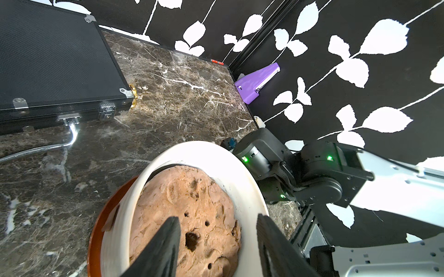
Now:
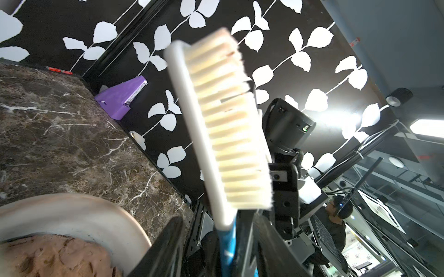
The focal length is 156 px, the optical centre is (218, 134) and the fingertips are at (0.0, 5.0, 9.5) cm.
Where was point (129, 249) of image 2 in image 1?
[249, 213]
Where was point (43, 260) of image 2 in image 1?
[200, 187]
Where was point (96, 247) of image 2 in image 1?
[227, 197]
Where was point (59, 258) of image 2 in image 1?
[208, 191]
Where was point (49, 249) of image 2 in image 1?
[203, 182]
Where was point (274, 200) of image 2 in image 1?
out of view
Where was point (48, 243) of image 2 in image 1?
[203, 177]
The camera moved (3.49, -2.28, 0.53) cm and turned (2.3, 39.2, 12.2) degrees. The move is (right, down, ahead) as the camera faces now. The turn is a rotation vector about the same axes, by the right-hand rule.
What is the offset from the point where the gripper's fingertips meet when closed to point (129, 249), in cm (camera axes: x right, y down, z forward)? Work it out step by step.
Same point in image 1: (249, 213)
Lens distortion: small
Without the rotation = (249, 213) rotated by (-2.3, -39.2, -12.2) degrees = (155, 230)
Shift in x = 155 - 129 = 26 px
Pixels from centre = 155 - 218 = -63 px
Depth = (focal length * move right - pixels from centre * move ahead) / shift = (156 * 3.49 - (-63) * 0.53) / 26 = (544.44 - (-33.39)) / 26 = 577.83 / 26 = 22.2 cm
Right of the camera: about -12.7 cm
Down from the camera: about 15.5 cm
Offset = (right, down, depth) - fingertips = (-12.7, 15.5, 22.2) - (0.0, 5.0, 9.5) = (-12.7, 10.5, 12.7) cm
Between the fingers? no
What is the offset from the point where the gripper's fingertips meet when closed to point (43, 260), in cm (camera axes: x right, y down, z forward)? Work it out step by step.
Same point in image 1: (200, 187)
Lens distortion: small
Without the rotation = (200, 187) rotated by (-2.3, -39.2, -12.2) degrees = (78, 235)
Shift in x = 78 - 43 = 35 px
Pixels from centre = 78 - 218 = -140 px
Depth = (focal length * move right - pixels from centre * move ahead) / shift = (156 * 3.49 - (-140) * 0.53) / 35 = (544.44 - (-74.2)) / 35 = 618.64 / 35 = 17.7 cm
Right of the camera: about -19.9 cm
Down from the camera: about 13.5 cm
Offset = (right, down, depth) - fingertips = (-19.9, 13.5, 17.7) - (0.0, 5.0, 9.5) = (-19.9, 8.5, 8.2) cm
Between the fingers? no
